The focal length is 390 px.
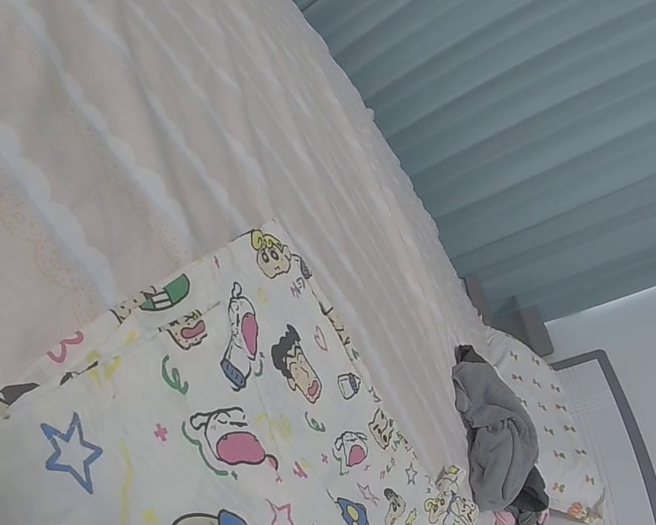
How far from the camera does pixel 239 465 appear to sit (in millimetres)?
174

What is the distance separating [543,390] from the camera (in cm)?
128.6

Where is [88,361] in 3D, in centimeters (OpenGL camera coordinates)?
(-10.1, -3.9, -14.2)

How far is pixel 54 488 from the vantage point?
0.094 m

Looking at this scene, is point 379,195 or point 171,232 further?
point 379,195

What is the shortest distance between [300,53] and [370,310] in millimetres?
638

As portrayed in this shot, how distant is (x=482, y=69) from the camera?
141.9 centimetres

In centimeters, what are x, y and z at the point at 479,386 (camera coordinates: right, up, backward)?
(31.9, -23.8, -78.0)

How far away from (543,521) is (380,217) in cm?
84.6

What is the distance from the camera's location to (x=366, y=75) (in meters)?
1.482

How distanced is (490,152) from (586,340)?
881 mm

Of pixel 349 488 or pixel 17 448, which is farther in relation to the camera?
pixel 349 488

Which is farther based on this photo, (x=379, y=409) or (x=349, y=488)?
(x=379, y=409)

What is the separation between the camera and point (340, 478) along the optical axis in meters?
0.271

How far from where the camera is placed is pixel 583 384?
1394 millimetres

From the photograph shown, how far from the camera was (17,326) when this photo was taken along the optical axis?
4.82 inches

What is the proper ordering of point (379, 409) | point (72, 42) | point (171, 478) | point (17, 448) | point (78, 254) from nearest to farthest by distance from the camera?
point (17, 448), point (171, 478), point (78, 254), point (72, 42), point (379, 409)

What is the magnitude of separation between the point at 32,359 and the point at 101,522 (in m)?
0.071

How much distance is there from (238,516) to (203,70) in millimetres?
404

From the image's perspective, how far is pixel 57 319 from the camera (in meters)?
0.140

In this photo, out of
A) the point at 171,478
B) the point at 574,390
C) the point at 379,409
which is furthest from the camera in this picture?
the point at 574,390

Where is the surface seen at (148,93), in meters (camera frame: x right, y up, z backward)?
(-0.132, 0.139, -0.284)

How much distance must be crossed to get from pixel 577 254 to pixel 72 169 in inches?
78.38
